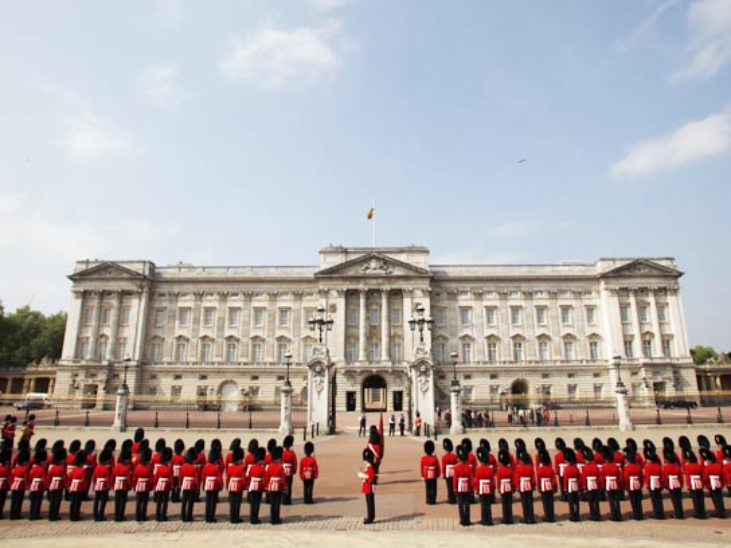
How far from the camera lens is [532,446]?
23.0m

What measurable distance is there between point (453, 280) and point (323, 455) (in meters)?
39.2

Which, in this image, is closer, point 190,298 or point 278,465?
point 278,465

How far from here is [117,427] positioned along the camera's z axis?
92.8 ft

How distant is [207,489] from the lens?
33.5 feet

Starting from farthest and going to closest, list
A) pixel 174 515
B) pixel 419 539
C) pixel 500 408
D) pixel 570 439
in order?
pixel 500 408
pixel 570 439
pixel 174 515
pixel 419 539

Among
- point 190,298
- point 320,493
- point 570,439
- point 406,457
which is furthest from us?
point 190,298

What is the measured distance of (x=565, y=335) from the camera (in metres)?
55.6

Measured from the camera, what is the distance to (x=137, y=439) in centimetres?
1319

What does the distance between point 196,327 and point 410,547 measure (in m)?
51.9

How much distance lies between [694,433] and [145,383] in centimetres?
5020

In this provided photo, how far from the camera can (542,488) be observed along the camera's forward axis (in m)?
10.3

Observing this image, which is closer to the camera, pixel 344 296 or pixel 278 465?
pixel 278 465

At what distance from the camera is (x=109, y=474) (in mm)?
10555

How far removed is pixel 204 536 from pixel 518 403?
149 ft

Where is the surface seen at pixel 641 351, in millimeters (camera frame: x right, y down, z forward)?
(29561, 8293, 53552)

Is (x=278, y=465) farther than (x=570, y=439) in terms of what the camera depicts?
No

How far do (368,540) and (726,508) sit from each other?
8.55 m

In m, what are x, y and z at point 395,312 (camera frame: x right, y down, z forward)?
(3.33, 4.22, 55.04)

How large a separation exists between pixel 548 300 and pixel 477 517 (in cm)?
4950

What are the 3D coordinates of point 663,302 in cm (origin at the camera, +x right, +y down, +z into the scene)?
(3299, 323, 5532)

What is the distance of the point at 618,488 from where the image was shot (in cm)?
1041

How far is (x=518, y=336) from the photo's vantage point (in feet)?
183
